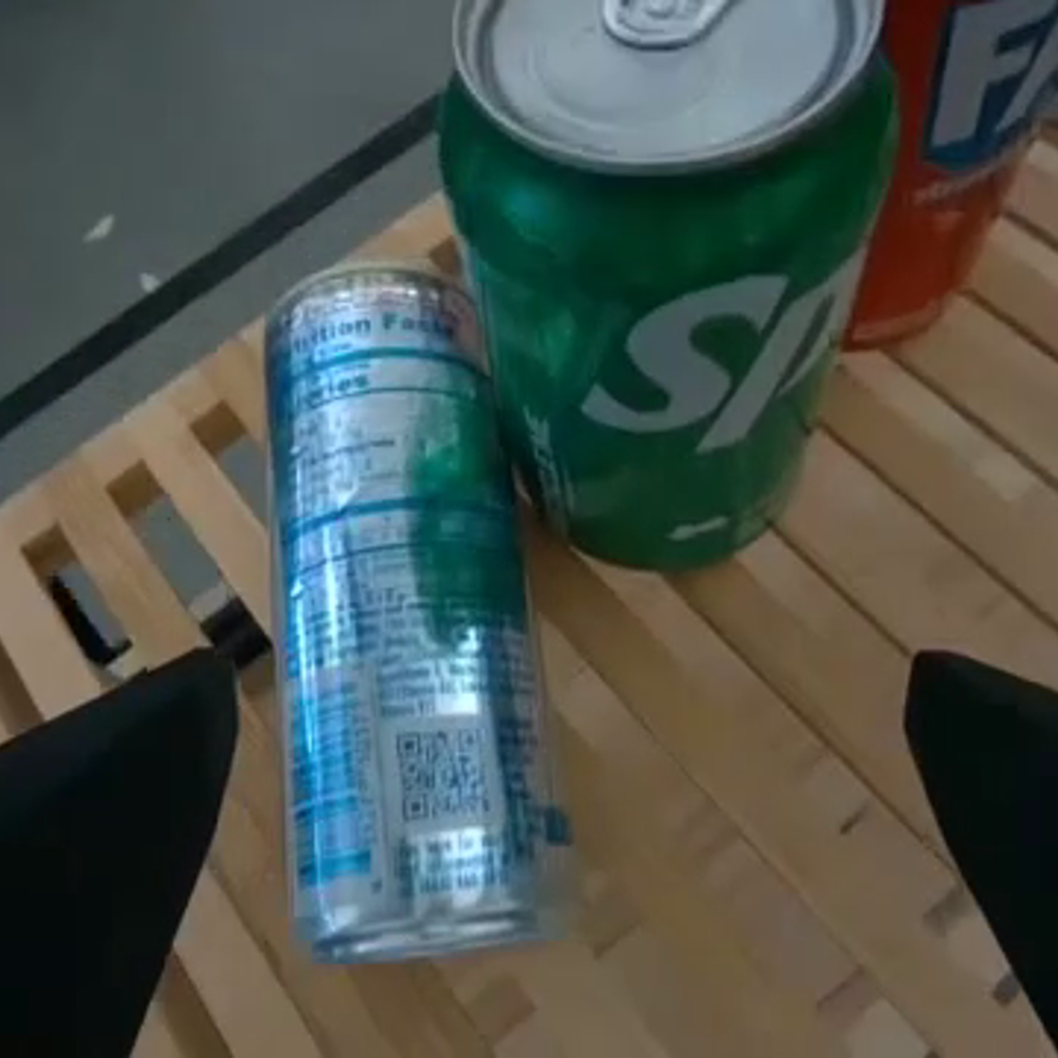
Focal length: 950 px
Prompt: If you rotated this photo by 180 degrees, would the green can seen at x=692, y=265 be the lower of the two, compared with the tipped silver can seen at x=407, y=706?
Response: Yes

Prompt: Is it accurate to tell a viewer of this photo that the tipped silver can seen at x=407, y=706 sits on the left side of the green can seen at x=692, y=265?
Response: Yes

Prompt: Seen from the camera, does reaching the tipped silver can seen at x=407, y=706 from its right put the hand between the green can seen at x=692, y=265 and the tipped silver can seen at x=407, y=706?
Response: Yes

